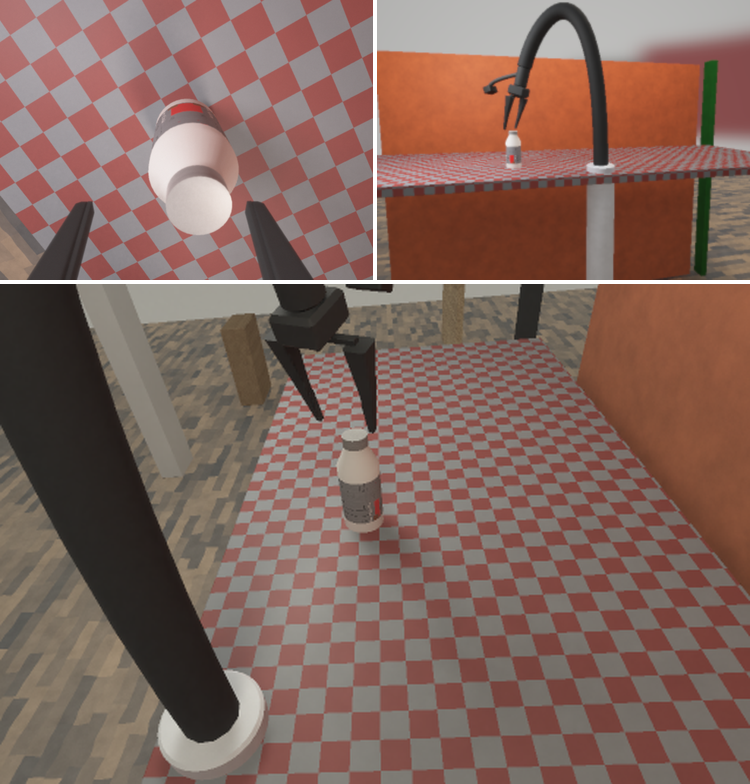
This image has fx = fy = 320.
**How far apart, point to point, are the bottle located at (193, 167) and the spot at (255, 271)? No need to be exact. Answer in a sentence.**
A straight line from the bottle located at (193, 167) to the spot at (255, 271) would be 208 millimeters long.

**How far does the spot at (312, 1) sit from the spot at (183, 252)? No need to be exact. Answer in a sentence.**
From the spot at (183, 252) to the spot at (312, 1) it is 237 millimeters.

**Along the viewing direction, how far away is the bottle located at (193, 167)? No need to be exact. Answer in a sentence.**
The range from the camera to the bottle located at (193, 167) is 150 millimeters.

**How far from the camera would you say the spot at (183, 252) is? No need to be exact. Answer in a sentence.**
The depth of the spot at (183, 252) is 303 millimeters.

**Can you estimate how far the spot at (352, 110) is from the spot at (196, 199)? No need to be exact. Answer in a sentence.**
The Euclidean distance from the spot at (196, 199) to the spot at (352, 110) measures 186 millimeters.

**The spot at (210, 182) is how far from the camera? No need to be exact. Answer in a sentence.**
From the lens, the spot at (210, 182) is about 142 millimeters away.

